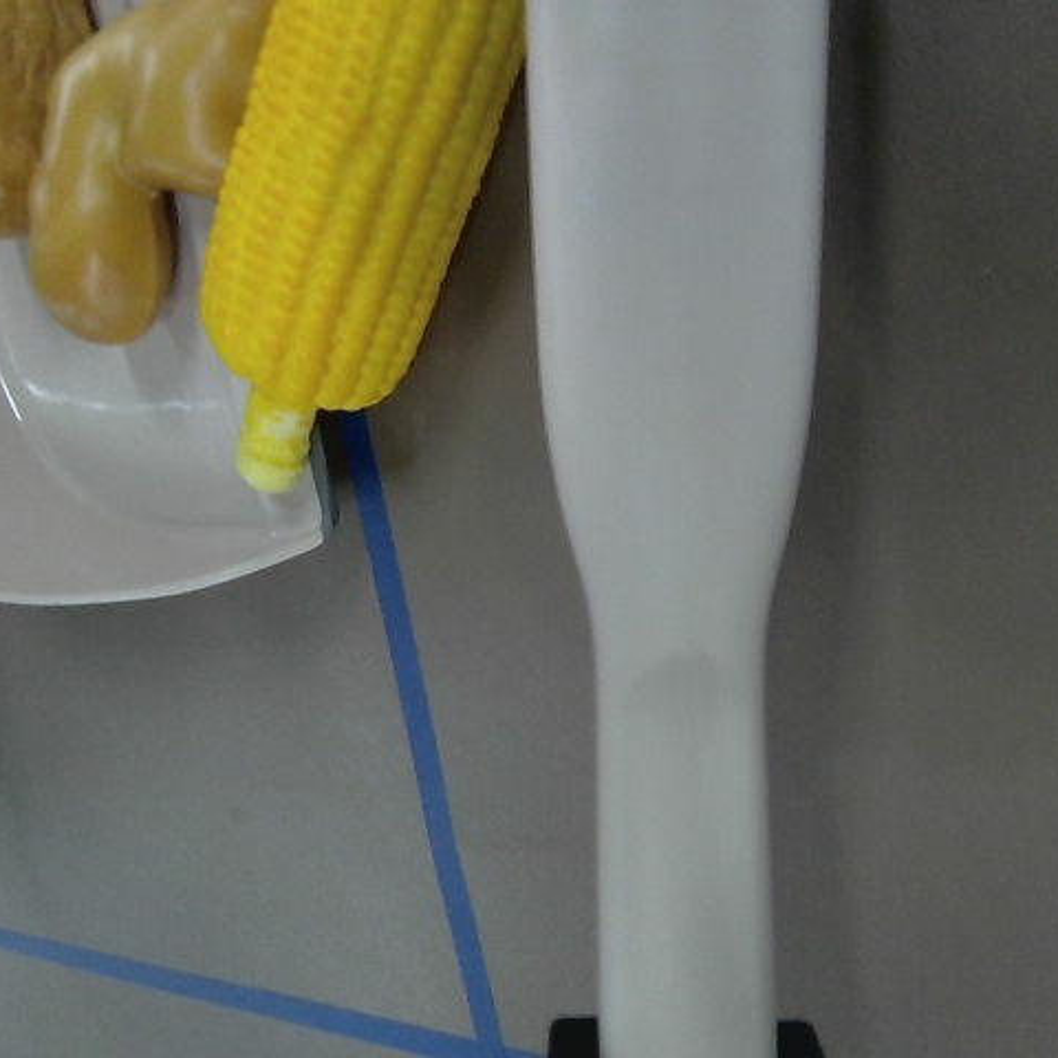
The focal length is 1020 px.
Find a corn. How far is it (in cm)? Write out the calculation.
Pixel: (364, 142)
Endpoints: (221, 190), (448, 264)
Size in the image = sqrt((448 - 221)**2 + (264 - 190)**2) = 239 px
Actual size ~ 4.8 cm
Depth = focal length * actual size / size in the image = 1020 * 4.8 / 239 = 20.5 cm
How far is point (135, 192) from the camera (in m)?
0.248
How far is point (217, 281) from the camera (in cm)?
21.5
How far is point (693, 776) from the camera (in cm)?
12.4
